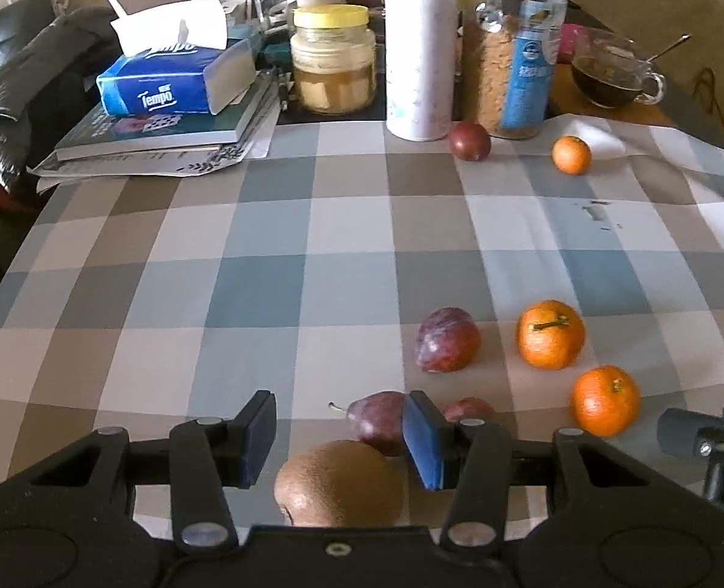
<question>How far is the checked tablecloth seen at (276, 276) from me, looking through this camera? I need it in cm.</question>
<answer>That's 31.5 cm.</answer>
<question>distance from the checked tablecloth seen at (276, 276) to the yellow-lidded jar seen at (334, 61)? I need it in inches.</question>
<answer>I get 9.4 in.</answer>
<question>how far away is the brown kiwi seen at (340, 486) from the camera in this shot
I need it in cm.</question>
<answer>Depth: 18.1 cm.</answer>
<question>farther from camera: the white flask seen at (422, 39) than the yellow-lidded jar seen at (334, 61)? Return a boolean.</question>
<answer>False</answer>
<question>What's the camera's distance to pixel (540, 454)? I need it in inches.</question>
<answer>Around 3.6 in.</answer>
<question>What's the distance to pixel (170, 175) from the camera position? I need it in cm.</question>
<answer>39.4 cm or so.</answer>
